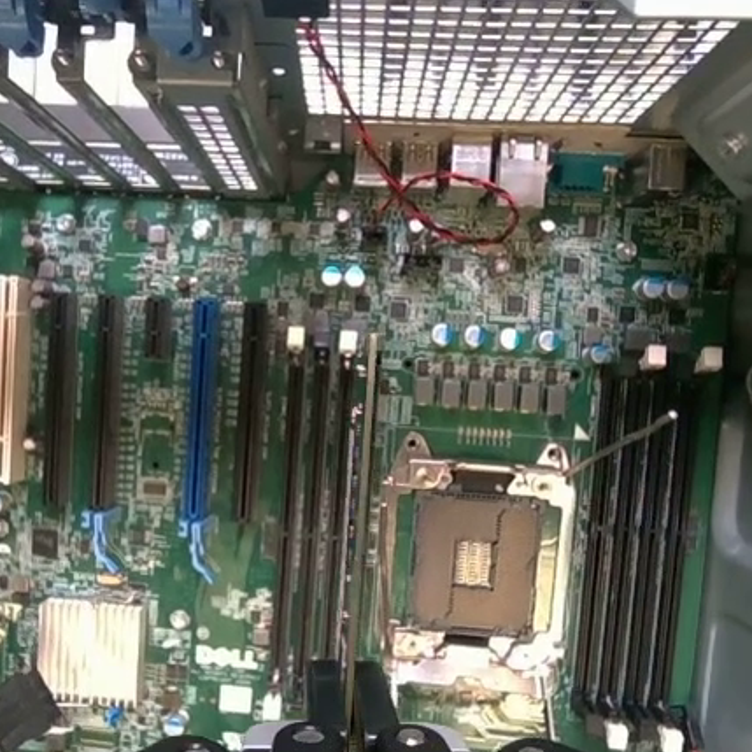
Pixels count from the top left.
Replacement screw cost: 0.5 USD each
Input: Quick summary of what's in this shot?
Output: A gripper is working inside an open desktop computer, over a green Dell board with an open CPU socket, memory slots and expansion slots.
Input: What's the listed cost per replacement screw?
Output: 0.5 USD each
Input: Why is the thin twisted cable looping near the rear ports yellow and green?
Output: It isn't; that cable is red and black.
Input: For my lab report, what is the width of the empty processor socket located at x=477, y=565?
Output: 5.0 cm.
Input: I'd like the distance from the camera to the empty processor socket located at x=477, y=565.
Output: 28.3 cm.
